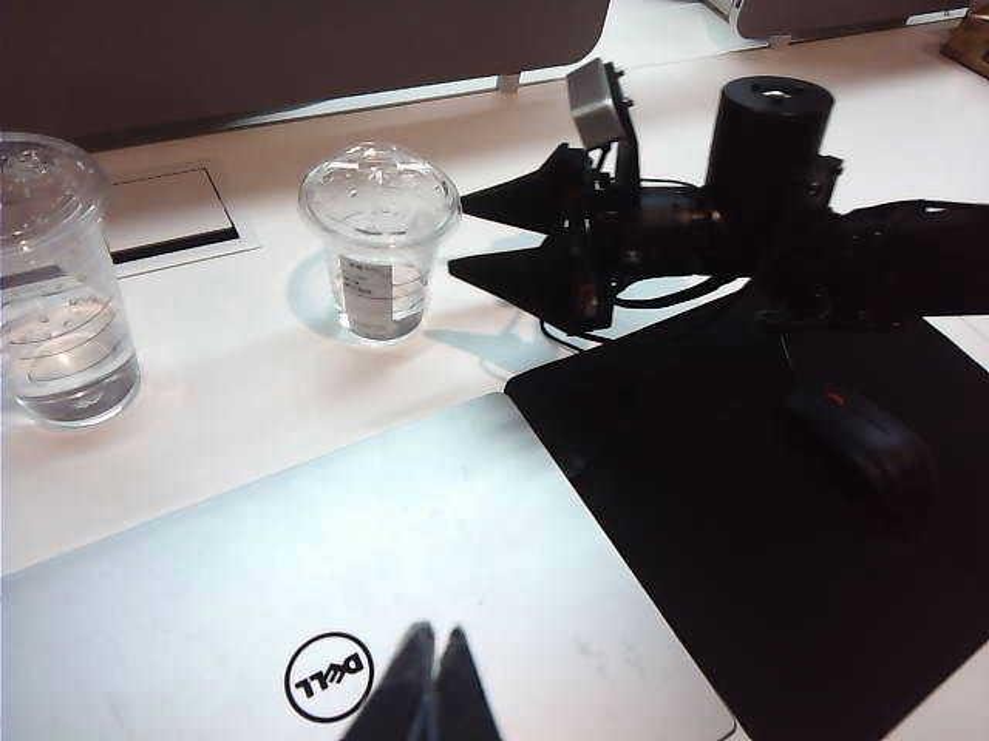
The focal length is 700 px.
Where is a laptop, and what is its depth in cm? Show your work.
Location: (255, 613)
Edges: (31, 567), (626, 567)
Size in the image = 626 - 31 = 595 px
Physical size ≈ 30.2 cm
Depth = focal length * physical size / size in the image = 700 * 30.2 / 595 = 35.5 cm
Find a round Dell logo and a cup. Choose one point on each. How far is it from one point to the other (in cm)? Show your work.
Round Dell logo: at (331, 670), depth ≈ 33.2 cm
Cup: at (70, 362), depth ≈ 37.6 cm
Gap in the image plane ≈ 20.9 cm
Depth gap = 37.6 - 33.2 = 4.4 cm
Distance = sqrt(gap in the image plane^2 + depth gap^2) = sqrt(20.9^2 + 4.4^2) = 21.4 cm
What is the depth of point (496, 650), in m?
0.351
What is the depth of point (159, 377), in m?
0.448
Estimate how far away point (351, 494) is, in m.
0.394
